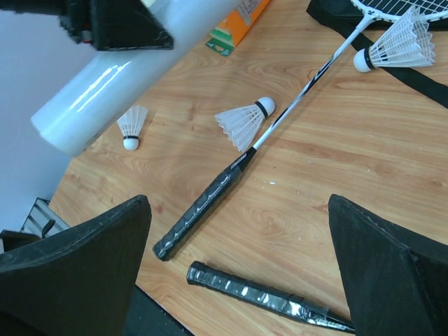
Q1. If a laser pointer's dot moved from the feathery white shuttlecock at (x=239, y=120) to the long white tube at (x=115, y=78) on a screen displaying this picture, would it travel left or right?
A1. left

Q2. From the camera's view, can you rule out the feathery white shuttlecock at (x=239, y=120) being to the left of the racket handle at (x=165, y=248)?
A2. yes

Q3. If your eyes travel up the frame, which of the racket handle at (x=165, y=248) or the long white tube at (x=115, y=78) is the final one they meet?
A3. the long white tube

Q4. Which way should the long white tube at (x=115, y=78) slide to get closer to the centre of the photo, left or right?
A4. right

